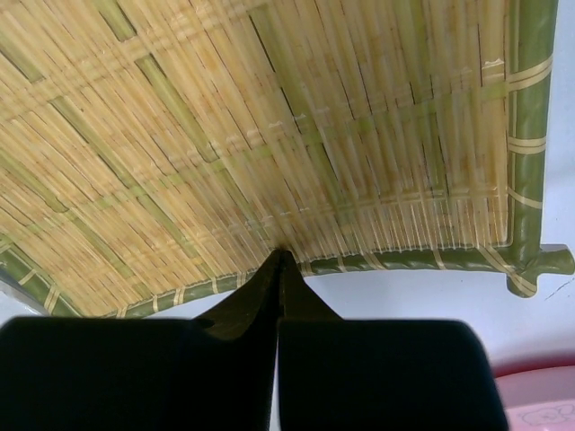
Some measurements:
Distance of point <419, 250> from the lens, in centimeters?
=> Approx. 13.1cm.
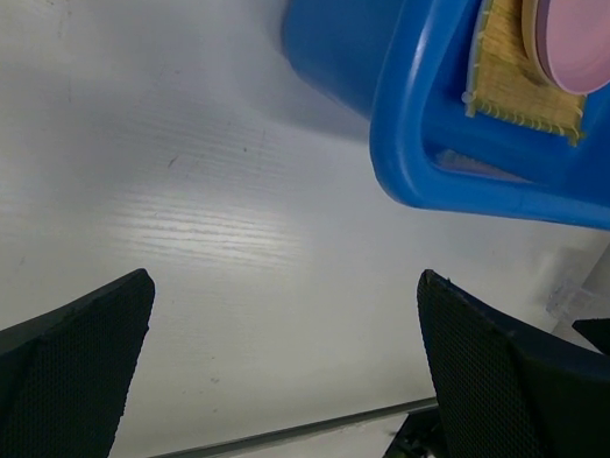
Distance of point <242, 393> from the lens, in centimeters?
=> Approx. 43.0cm.
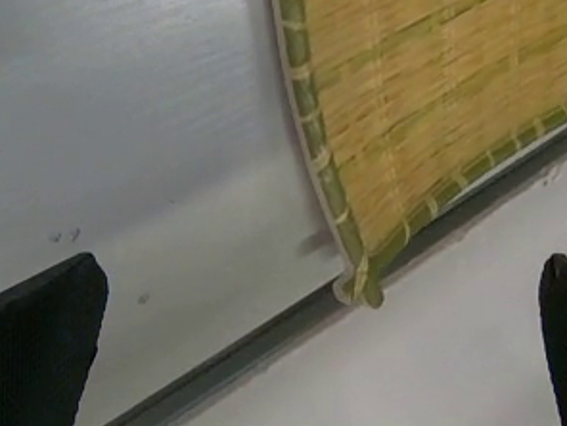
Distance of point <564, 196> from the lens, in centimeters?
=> Approx. 37.4cm.
